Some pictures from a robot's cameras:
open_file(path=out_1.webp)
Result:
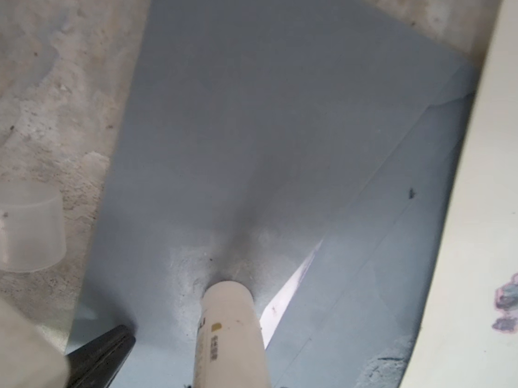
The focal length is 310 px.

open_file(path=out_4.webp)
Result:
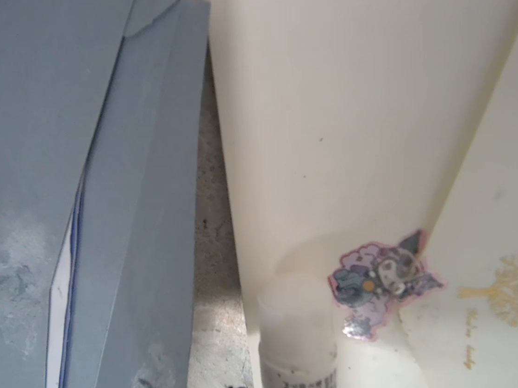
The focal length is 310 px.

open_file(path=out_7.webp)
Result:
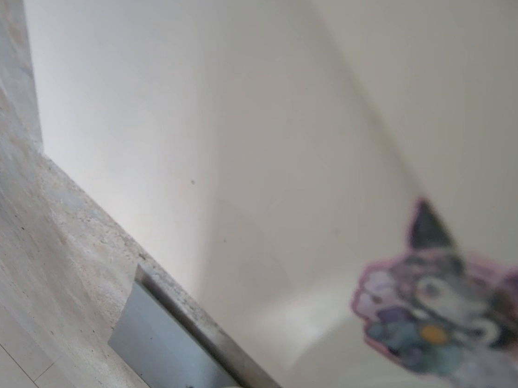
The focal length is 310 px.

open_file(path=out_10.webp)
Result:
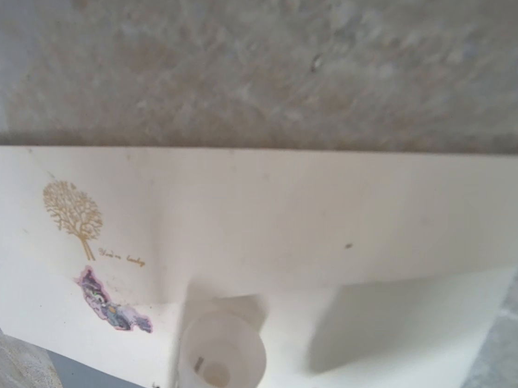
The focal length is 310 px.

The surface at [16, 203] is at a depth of 110 mm.
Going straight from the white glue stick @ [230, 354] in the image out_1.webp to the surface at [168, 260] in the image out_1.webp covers 59 mm.
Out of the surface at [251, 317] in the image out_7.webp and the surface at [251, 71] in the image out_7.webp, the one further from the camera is the surface at [251, 317] in the image out_7.webp.
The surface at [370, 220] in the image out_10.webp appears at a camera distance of 73 mm.
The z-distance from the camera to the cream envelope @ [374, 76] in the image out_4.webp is 99 mm.
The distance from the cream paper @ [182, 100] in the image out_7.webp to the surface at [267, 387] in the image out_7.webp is 87 mm.
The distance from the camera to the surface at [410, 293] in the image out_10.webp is 77 mm.
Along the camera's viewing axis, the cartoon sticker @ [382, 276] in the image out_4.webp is 107 mm out.
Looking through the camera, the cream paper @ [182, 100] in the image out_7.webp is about 58 mm away.
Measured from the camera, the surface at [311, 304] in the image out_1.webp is 141 mm away.
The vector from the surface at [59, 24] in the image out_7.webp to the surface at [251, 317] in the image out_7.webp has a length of 77 mm.
